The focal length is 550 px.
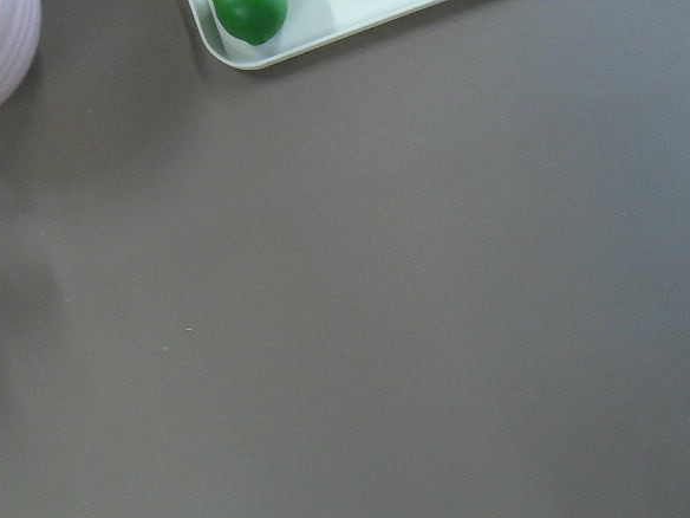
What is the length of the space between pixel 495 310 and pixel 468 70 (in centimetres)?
16.9

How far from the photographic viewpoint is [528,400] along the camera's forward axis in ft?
1.220

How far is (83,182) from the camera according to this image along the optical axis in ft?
1.300

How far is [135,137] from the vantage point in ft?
1.300

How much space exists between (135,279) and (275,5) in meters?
0.211

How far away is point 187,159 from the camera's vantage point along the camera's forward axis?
0.393 m

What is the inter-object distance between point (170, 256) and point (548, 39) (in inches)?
12.04

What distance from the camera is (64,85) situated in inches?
15.78

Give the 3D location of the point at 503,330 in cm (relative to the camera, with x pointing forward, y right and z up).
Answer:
(37.5, 10.9, -4.9)

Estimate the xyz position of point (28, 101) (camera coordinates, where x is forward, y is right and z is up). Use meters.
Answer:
(0.402, -0.229, 0.115)

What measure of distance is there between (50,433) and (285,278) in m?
0.199

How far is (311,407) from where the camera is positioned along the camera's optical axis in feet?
1.244

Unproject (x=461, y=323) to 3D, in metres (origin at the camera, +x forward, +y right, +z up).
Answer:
(0.377, 0.080, -0.044)

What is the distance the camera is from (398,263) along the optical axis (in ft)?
1.252

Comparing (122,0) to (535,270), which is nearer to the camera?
(535,270)

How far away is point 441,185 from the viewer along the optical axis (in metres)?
0.383

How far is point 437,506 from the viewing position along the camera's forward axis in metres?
0.371

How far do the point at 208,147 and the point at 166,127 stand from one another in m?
0.034

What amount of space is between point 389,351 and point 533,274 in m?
0.112
